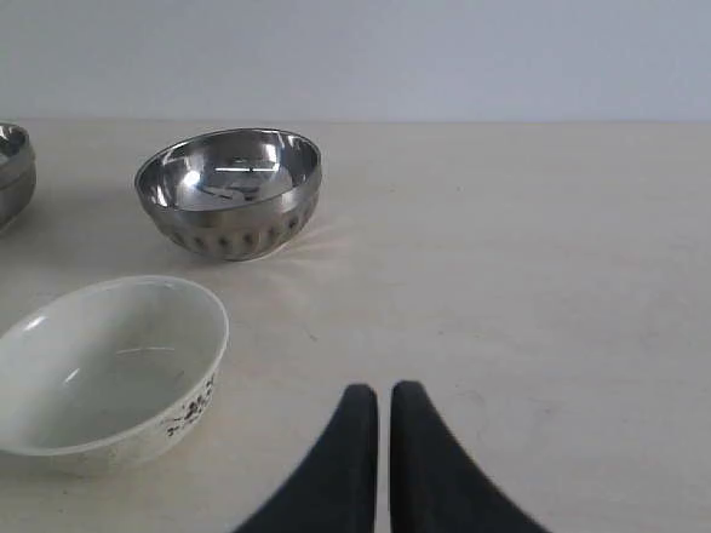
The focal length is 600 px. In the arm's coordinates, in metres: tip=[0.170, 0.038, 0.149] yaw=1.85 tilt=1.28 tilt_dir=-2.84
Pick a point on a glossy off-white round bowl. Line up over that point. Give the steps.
Glossy off-white round bowl: at (109, 370)
Going straight down, the gripper lands: below the picture
Error right in the picture ≈ -0.175 m
Error up in the picture ≈ 0.177 m
Picture right, in the arm's axes = (cos(yaw), sin(yaw)) = (cos(1.85), sin(1.85)) = (-0.276, 0.961)
Picture up, in the arm's axes = (-sin(yaw), cos(yaw)) = (-0.961, -0.276)
Move = error right × picture right + error up × picture up = -0.175 × (-0.276, 0.961) + 0.177 × (-0.961, -0.276) = (-0.122, -0.217) m
Target = tip + move = (0.170, 0.038) + (-0.122, -0.217) = (0.048, -0.179) m
Distance to move = √((-0.122)² + (-0.217)²) = 0.249 m
Already lined up (within 0.02 m)? 0.249 ≥ 0.02, so no
